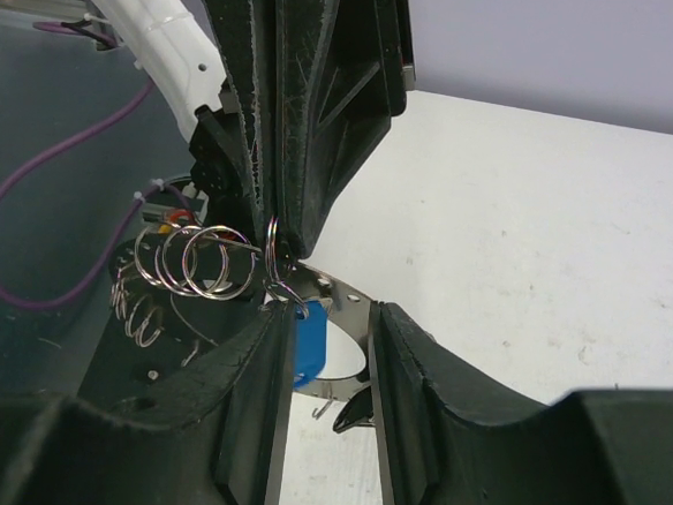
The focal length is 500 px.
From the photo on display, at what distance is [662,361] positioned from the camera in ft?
1.61

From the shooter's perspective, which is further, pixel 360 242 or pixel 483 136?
pixel 483 136

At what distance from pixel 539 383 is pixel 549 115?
0.40 meters

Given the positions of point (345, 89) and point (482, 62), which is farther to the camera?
point (482, 62)

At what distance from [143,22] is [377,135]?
11.80 inches

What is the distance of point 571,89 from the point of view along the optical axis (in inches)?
26.84

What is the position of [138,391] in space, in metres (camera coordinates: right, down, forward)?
(-0.166, 0.117, 0.422)

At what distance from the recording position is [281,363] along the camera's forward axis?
126 millimetres

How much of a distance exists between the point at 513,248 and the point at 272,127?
1.521 ft

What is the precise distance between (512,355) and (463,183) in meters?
0.22

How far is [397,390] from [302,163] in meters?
0.07

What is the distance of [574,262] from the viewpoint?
55.1 centimetres

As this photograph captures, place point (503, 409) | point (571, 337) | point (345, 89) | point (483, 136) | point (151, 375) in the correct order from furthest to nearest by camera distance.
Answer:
point (483, 136), point (571, 337), point (151, 375), point (345, 89), point (503, 409)

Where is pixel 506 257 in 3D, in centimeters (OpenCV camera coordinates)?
(18.6, 0.5, 54.4)

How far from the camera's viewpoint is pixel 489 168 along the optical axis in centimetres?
61.8

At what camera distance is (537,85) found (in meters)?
0.69

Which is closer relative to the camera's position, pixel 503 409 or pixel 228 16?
pixel 503 409

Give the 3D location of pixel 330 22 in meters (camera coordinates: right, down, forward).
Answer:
(-0.002, -0.064, 0.140)

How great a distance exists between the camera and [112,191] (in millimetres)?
542

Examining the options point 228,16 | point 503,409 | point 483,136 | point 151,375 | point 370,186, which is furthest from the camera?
point 483,136

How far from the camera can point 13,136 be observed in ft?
1.89

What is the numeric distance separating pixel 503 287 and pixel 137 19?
418mm

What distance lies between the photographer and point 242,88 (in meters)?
0.14
